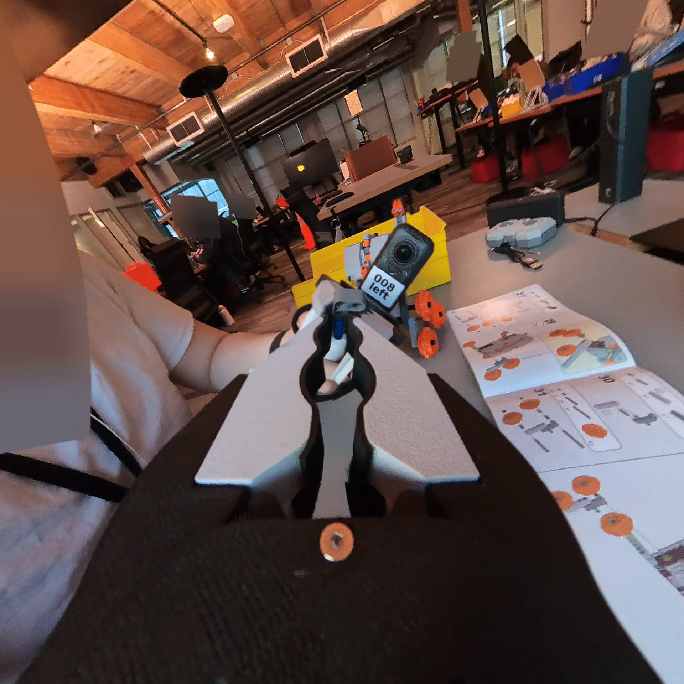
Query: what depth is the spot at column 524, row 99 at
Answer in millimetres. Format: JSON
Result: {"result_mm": 2809}
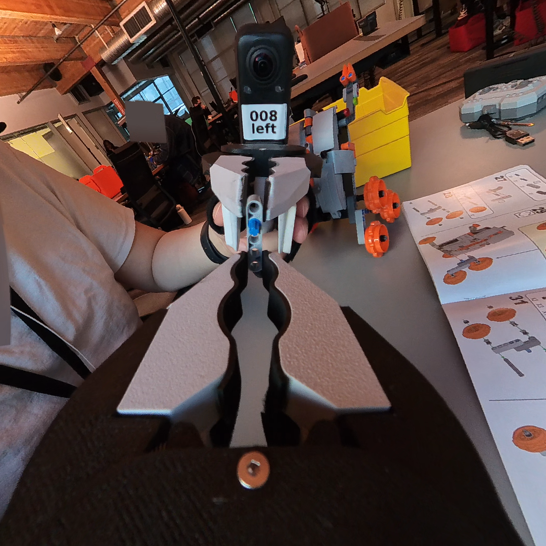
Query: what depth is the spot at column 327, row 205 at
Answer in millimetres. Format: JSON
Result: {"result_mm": 315}
